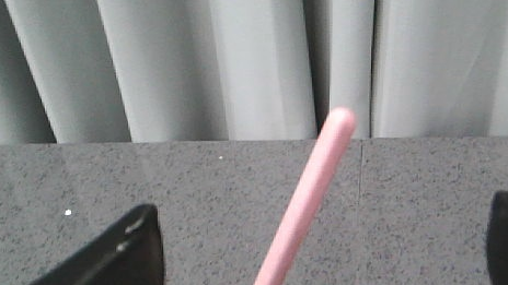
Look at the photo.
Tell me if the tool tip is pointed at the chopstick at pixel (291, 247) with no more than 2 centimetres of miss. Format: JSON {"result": false}
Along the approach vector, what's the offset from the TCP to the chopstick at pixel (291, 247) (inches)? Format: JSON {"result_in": 1.6}
